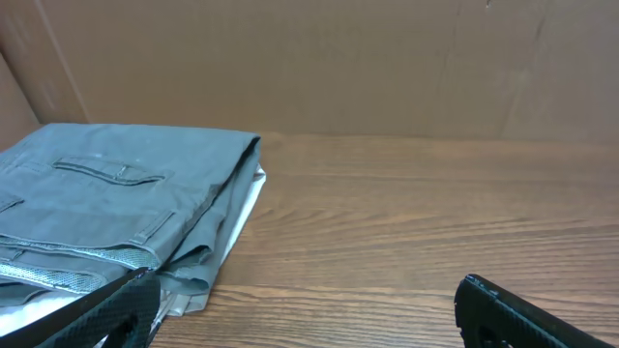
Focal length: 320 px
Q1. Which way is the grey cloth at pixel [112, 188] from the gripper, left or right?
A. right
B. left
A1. B

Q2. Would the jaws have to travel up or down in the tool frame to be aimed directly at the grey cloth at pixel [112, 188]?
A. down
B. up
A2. A

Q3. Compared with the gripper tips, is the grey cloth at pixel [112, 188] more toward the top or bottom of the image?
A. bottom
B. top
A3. B

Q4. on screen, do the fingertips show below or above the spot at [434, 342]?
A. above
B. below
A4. A

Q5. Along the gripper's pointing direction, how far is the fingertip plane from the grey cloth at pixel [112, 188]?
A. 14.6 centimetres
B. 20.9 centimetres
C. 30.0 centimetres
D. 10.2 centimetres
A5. B

